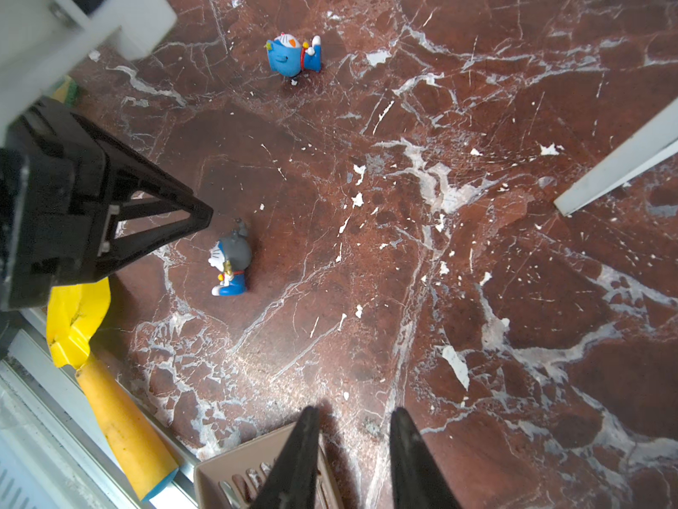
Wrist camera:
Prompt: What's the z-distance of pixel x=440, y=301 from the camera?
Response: Roughly 0.199 metres.

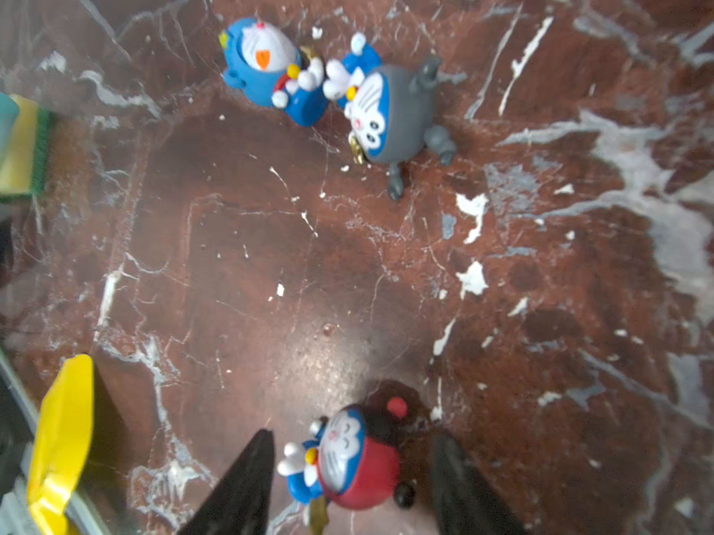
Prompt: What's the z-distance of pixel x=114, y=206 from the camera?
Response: Roughly 0.202 metres.

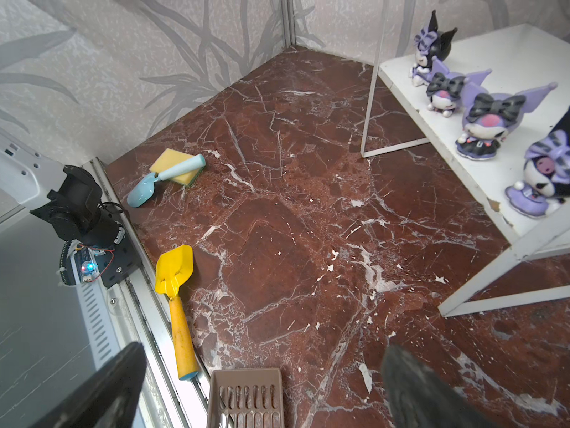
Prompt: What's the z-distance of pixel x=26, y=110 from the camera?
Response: Roughly 0.491 metres.

